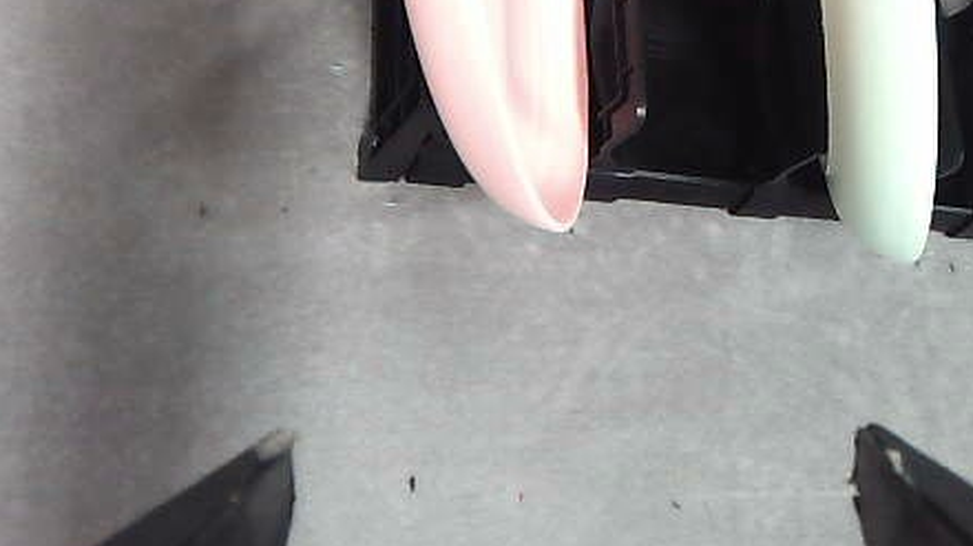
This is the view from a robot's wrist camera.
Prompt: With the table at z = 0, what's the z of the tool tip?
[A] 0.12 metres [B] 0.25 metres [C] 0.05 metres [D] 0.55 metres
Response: [B]

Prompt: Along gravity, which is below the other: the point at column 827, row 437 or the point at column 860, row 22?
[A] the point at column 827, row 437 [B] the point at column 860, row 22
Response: [A]

